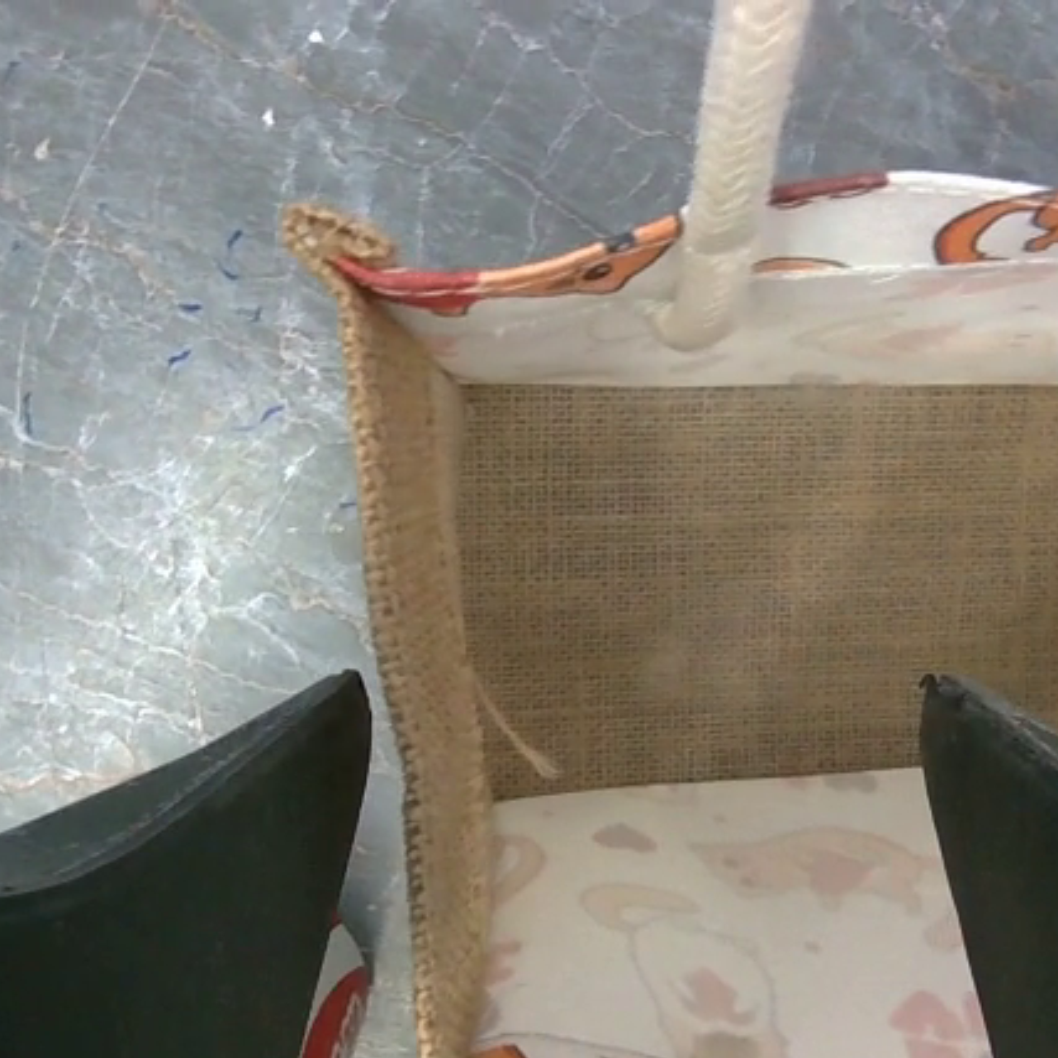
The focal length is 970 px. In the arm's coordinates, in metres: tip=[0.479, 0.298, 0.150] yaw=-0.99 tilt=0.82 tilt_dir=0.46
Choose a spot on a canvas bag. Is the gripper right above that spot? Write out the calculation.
Canvas bag: at (744, 464)
Where the gripper would land: (588, 620)
Offset right in the picture ≈ 0.044 m
Offset up in the picture ≈ 0.044 m
Picture right, in the arm's axes = (cos(yaw), sin(yaw)) = (cos(-0.99), sin(-0.99)) = (0.549, -0.836)
Picture up, in the arm's axes = (-sin(yaw), cos(yaw)) = (0.836, 0.549)
Move = offset right * picture right + offset up * picture up = 0.044 * (0.549, -0.836) + 0.044 * (0.836, 0.549) = (0.061, -0.013) m
New position = tip + move = (0.479, 0.298) + (0.061, -0.013) = (0.540, 0.285) m
Distance to move = sqrt(0.061^2 + (-0.013)^2) = 0.062 m
Lined up (within 0.02 m)? 0.062 >= 0.02, so no
